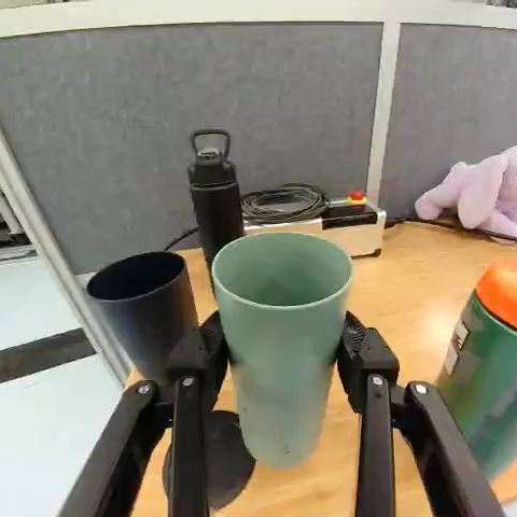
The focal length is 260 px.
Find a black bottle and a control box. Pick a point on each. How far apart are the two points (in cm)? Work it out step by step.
Black bottle: at (215, 205), depth ≈ 37.3 cm
Control box: at (351, 221), depth ≈ 53.6 cm
Gap in the image plane ≈ 24.0 cm
Depth gap = 53.6 - 37.3 = 16.3 cm
Straight-line distance = sqrt(gap in the image plane^2 + depth gap^2) = sqrt(24.0^2 + 16.3^2) = 29.0 cm
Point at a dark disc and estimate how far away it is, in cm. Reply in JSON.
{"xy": [220, 462], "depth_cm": 25.2}
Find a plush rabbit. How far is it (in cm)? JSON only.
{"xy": [495, 192], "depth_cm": 55.1}
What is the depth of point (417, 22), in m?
0.562
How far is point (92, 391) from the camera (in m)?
1.121
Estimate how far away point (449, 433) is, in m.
0.097
